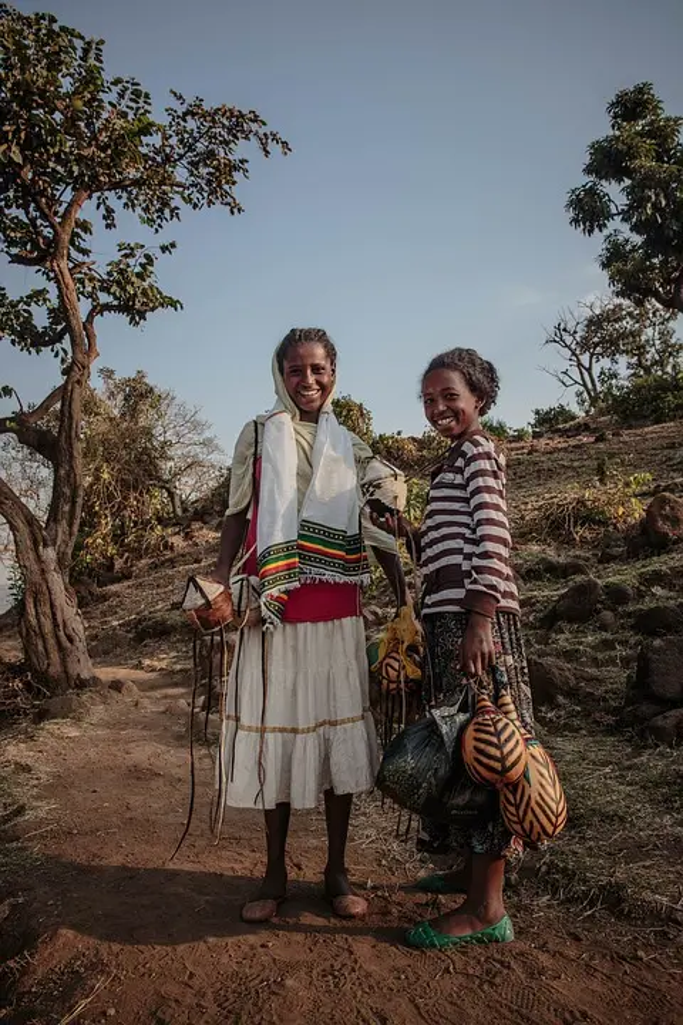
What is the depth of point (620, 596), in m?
5.795
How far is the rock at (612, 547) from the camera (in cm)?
733.6
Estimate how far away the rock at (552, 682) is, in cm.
460.2
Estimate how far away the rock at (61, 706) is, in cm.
565.2
